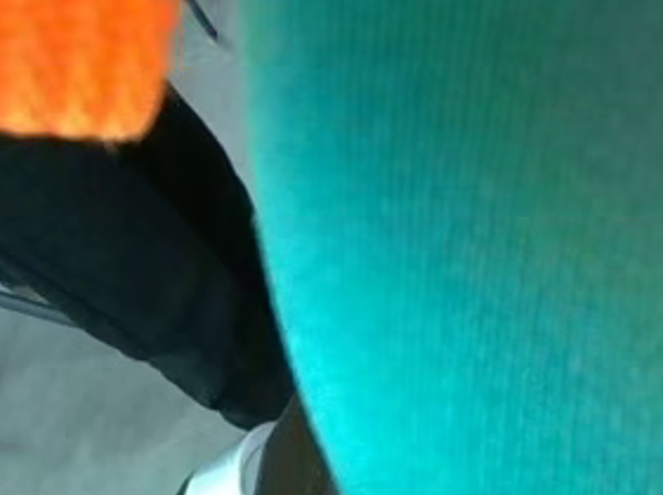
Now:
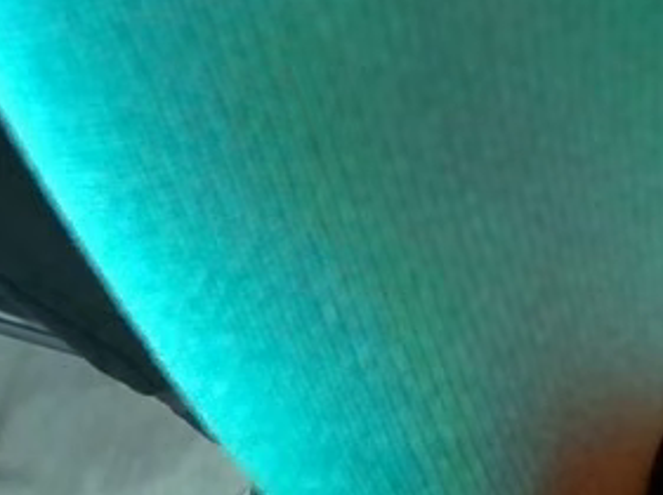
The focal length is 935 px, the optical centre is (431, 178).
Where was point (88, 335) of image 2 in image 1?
[81, 302]
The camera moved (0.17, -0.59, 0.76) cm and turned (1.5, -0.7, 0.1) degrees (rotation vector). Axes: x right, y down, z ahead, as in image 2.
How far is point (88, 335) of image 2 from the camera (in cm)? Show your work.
Same point in image 1: (81, 302)
Lens distortion: small
With the camera's turn undone = (81, 302) rotated by (-1.5, 0.7, -0.1) degrees = (93, 327)
Disparity in y = 327 - 335 = -8 px, too small to triangulate
Estimated depth ≈ 70.9 cm
